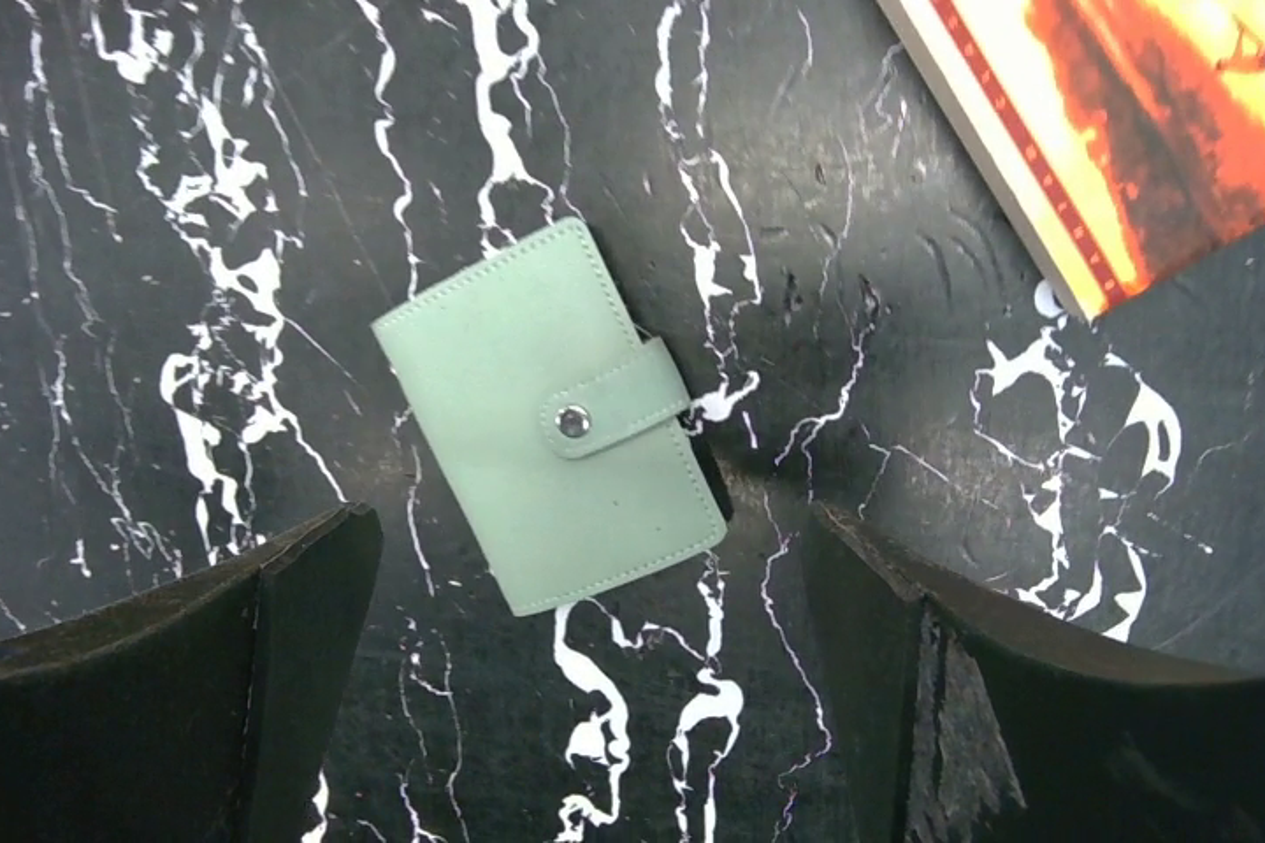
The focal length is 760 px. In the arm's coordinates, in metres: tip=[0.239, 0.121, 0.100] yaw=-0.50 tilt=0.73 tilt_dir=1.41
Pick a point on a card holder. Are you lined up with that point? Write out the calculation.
Card holder: pixel (549, 399)
Where the gripper would land, going straight down: (669, 441)
Error right in the image ~ -0.036 m
Error up in the image ~ 0.011 m
Image right, in the arm's axes = (cos(yaw), sin(yaw)) = (cos(-0.50), sin(-0.50)) = (0.878, -0.479)
Image up, in the arm's axes = (-sin(yaw), cos(yaw)) = (0.479, 0.878)
Move = error right * image right + error up * image up = -0.036 * (0.878, -0.479) + 0.011 * (0.479, 0.878) = (-0.026, 0.027) m
New position = tip + move = (0.239, 0.121) + (-0.026, 0.027) = (0.213, 0.148) m
Length of the move = sqrt((-0.026)**2 + 0.027**2) = 0.037 m
Lined up (within 0.02 m)? 0.037 >= 0.02, so no
